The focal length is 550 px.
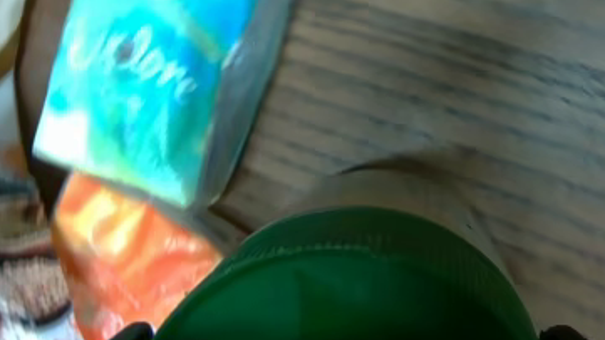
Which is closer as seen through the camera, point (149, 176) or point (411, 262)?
point (411, 262)

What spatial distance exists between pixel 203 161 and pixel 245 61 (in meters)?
0.03

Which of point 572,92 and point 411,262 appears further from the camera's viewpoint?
point 572,92

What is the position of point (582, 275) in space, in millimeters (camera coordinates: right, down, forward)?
(78, 29, 143)

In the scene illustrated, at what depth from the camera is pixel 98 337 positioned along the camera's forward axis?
0.507ft

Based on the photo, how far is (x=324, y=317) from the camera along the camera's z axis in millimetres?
72

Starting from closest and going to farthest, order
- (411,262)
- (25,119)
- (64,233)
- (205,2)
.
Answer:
(411,262), (205,2), (64,233), (25,119)

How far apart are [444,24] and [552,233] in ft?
0.22

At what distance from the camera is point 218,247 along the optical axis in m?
0.15

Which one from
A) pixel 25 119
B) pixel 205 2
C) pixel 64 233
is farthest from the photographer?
pixel 25 119

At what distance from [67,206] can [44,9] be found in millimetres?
72

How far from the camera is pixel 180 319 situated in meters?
0.08

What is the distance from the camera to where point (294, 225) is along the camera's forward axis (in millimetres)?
82

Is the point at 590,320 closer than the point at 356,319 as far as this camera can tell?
No

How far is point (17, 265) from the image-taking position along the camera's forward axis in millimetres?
152

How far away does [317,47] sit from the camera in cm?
16.0

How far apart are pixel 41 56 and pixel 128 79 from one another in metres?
0.07

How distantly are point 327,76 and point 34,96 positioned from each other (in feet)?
0.33

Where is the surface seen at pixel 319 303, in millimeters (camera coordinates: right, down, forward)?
(2, 18, 72)

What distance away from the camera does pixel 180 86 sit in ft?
0.46

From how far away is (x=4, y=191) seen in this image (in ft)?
0.53

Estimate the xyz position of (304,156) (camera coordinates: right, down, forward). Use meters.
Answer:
(0.001, -0.004, 0.165)

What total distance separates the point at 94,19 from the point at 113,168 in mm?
38
